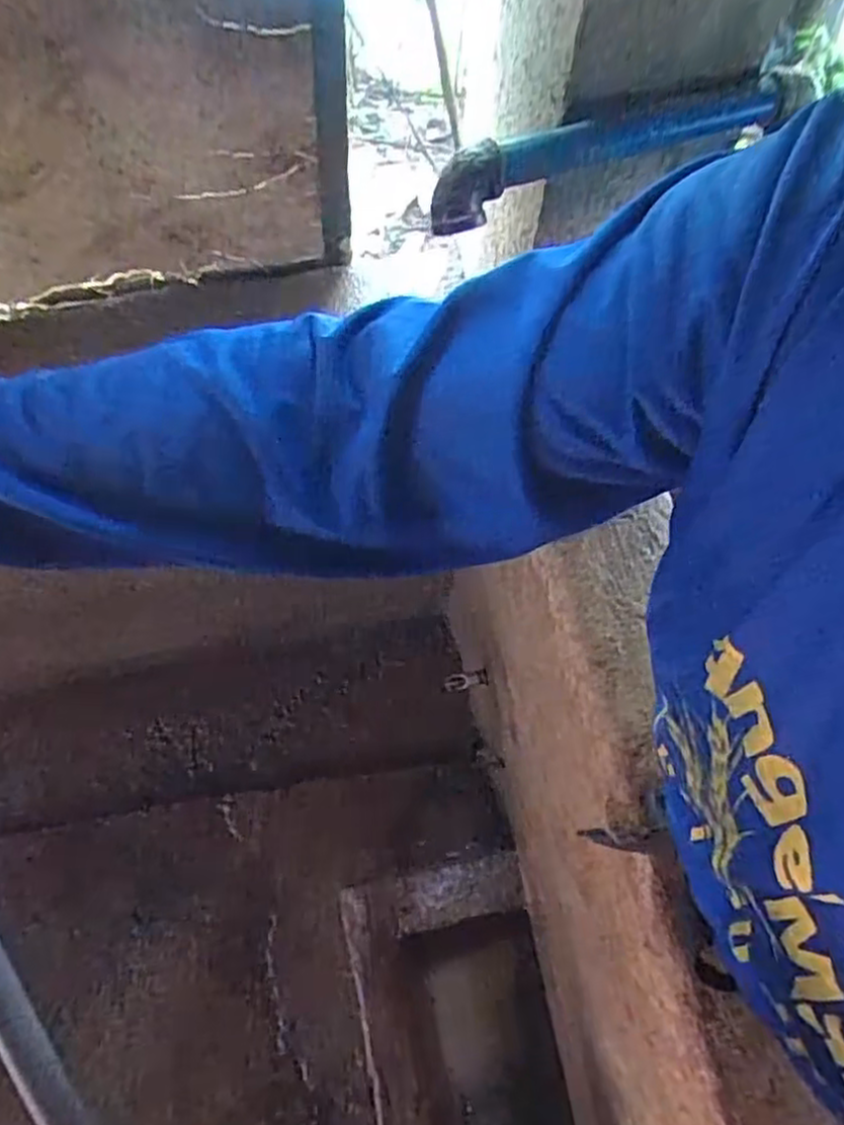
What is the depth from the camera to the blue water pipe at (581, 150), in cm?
36.6
